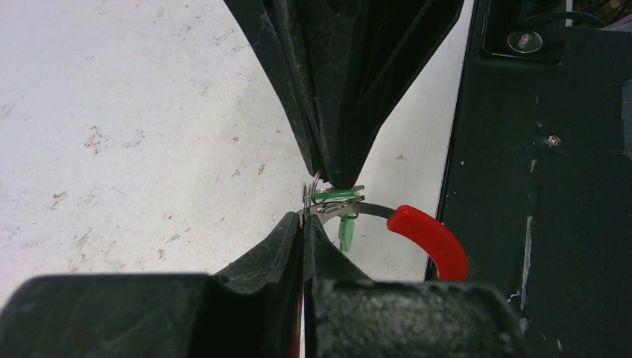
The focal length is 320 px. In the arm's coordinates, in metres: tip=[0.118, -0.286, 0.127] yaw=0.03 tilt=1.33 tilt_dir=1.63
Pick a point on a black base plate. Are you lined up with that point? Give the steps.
Black base plate: at (536, 186)
Spot straight below the gripper: (327, 266)
Offset right in the image: about 0.169 m
Offset up in the image: about 0.059 m
Image right, in the arm's axes = (cos(yaw), sin(yaw)) = (cos(0.03), sin(0.03)) = (1.000, 0.030)
Image up, in the arm's axes = (-sin(yaw), cos(yaw)) = (-0.030, 1.000)
Move = offset right * image right + offset up * image up = 0.169 * (1.000, 0.030) + 0.059 * (-0.030, 1.000) = (0.167, 0.064) m
Target = tip + move = (0.118, -0.286) + (0.167, 0.064) = (0.285, -0.222) m
Distance to move = sqrt(0.167^2 + 0.064^2) = 0.179 m
Lined up (within 0.02 m)? 0.179 >= 0.02, so no
